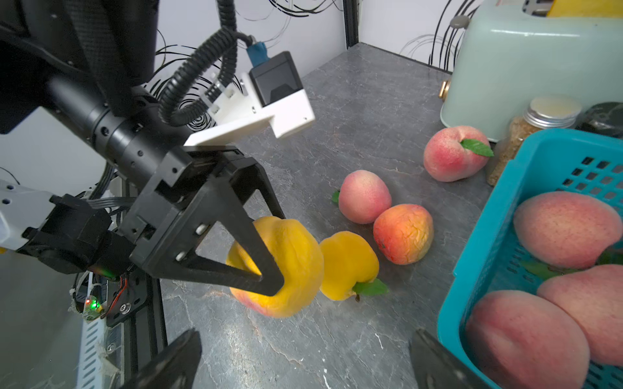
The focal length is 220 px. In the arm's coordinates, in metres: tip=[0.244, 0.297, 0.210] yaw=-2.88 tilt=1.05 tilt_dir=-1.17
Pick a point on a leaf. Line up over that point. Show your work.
Leaf: at (481, 149)
Going straight down, the gripper lands at: (348, 334)
Gap right in the picture ≈ 0.196 m
Gap up in the picture ≈ 0.191 m
Picture right, in the arm's axes = (cos(yaw), sin(yaw)) = (cos(-2.88), sin(-2.88)) = (-0.966, -0.259)
Picture up, in the arm's axes = (-sin(yaw), cos(yaw)) = (0.259, -0.966)
Move = gap right × picture right + gap up × picture up = 0.196 × (-0.966, -0.259) + 0.191 × (0.259, -0.966) = (-0.140, -0.235) m
New position = tip + move = (0.244, 0.297) + (-0.140, -0.235) = (0.104, 0.062) m
Distance to move = √((-0.140)² + (-0.235)²) = 0.274 m
Lined up before the move (within 0.02 m)? 0.274 ≥ 0.02, so no
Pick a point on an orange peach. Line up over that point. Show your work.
Orange peach: at (403, 226)
Going straight down, the gripper lands at: (348, 334)
Gap right in the picture ≈ 0.079 m
Gap up in the picture ≈ 0.100 m
Picture right, in the arm's axes = (cos(yaw), sin(yaw)) = (cos(-2.88), sin(-2.88)) = (-0.966, -0.259)
Picture up, in the arm's axes = (-sin(yaw), cos(yaw)) = (0.259, -0.966)
Move = gap right × picture right + gap up × picture up = 0.079 × (-0.966, -0.259) + 0.100 × (0.259, -0.966) = (-0.050, -0.117) m
New position = tip + move = (0.244, 0.297) + (-0.050, -0.117) = (0.194, 0.180) m
Distance to move = √((-0.050)² + (-0.117)²) = 0.127 m
Lined up before the move (within 0.02 m)? 0.127 ≥ 0.02, so no
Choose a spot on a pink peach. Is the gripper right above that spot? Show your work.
Pink peach: at (451, 162)
Going straight down, the gripper lands at: (348, 334)
Gap right in the picture ≈ 0.161 m
Gap up in the picture ≈ 0.186 m
Picture right, in the arm's axes = (cos(yaw), sin(yaw)) = (cos(-2.88), sin(-2.88)) = (-0.966, -0.259)
Picture up, in the arm's axes = (-sin(yaw), cos(yaw)) = (0.259, -0.966)
Move = gap right × picture right + gap up × picture up = 0.161 × (-0.966, -0.259) + 0.186 × (0.259, -0.966) = (-0.107, -0.221) m
New position = tip + move = (0.244, 0.297) + (-0.107, -0.221) = (0.137, 0.076) m
Distance to move = √((-0.107)² + (-0.221)²) = 0.246 m
Lined up (within 0.02 m)? 0.246 ≥ 0.02, so no
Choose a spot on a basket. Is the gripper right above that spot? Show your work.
Basket: at (552, 170)
Going straight down, the gripper lands at: (348, 334)
Gap right in the picture ≈ 0.244 m
Gap up in the picture ≈ 0.142 m
Picture right, in the arm's axes = (cos(yaw), sin(yaw)) = (cos(-2.88), sin(-2.88)) = (-0.966, -0.259)
Picture up, in the arm's axes = (-sin(yaw), cos(yaw)) = (0.259, -0.966)
Move = gap right × picture right + gap up × picture up = 0.244 × (-0.966, -0.259) + 0.142 × (0.259, -0.966) = (-0.199, -0.200) m
New position = tip + move = (0.244, 0.297) + (-0.199, -0.200) = (0.045, 0.097) m
Distance to move = √((-0.199)² + (-0.200)²) = 0.282 m
Lined up (within 0.02 m)? 0.282 ≥ 0.02, so no
